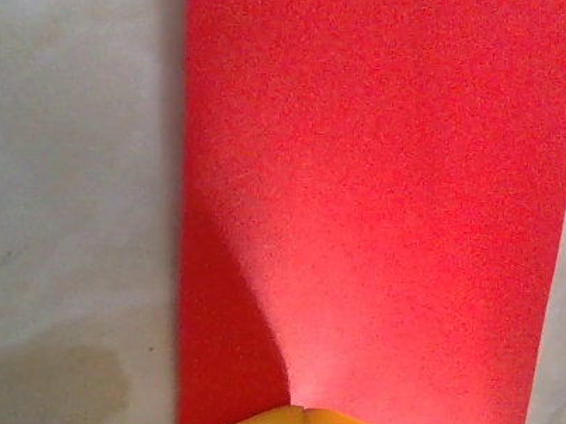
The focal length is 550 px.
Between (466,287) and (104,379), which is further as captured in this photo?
(466,287)

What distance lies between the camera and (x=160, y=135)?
68mm

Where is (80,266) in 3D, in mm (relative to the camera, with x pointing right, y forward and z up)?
(-24, 66, -6)

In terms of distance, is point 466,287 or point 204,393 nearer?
point 204,393

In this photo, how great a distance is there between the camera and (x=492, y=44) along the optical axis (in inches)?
3.88

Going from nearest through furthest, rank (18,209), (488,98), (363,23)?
(18,209) < (363,23) < (488,98)

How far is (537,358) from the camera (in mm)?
138

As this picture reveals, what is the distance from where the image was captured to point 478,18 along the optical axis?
0.095 metres

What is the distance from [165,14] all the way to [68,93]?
1.5 centimetres

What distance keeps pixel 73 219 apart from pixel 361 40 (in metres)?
0.048

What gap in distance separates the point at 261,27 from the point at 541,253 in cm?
9.0

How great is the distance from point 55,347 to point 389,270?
0.056m

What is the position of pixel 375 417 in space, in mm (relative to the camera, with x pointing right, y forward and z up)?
(18, 104, -40)

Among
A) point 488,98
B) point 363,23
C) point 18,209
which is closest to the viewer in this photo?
point 18,209

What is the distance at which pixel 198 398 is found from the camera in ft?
0.261

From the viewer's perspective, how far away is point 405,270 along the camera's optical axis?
0.326 ft

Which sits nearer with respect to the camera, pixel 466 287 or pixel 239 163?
pixel 239 163

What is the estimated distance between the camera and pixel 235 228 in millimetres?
77

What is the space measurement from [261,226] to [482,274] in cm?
5.8

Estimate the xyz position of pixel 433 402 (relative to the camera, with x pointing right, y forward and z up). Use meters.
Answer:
(0.032, 0.115, -0.040)

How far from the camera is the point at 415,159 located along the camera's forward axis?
94 mm

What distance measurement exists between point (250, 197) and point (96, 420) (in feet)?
0.118

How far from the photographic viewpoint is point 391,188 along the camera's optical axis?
0.303ft
